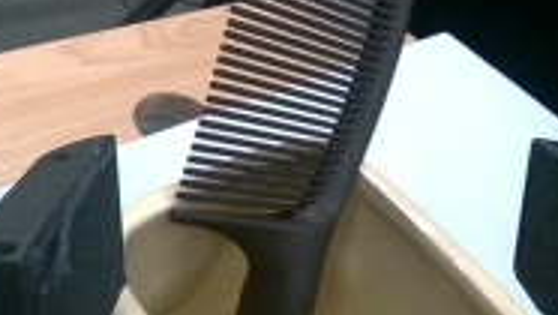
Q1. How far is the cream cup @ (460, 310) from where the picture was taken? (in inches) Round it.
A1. 6 inches

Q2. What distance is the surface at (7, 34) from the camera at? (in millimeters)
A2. 1453 millimeters

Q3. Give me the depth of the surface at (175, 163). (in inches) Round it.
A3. 12 inches

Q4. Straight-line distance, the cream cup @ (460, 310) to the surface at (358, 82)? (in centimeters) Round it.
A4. 6 centimeters

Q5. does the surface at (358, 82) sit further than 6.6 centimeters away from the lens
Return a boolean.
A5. True

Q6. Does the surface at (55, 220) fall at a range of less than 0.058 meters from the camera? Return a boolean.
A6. False

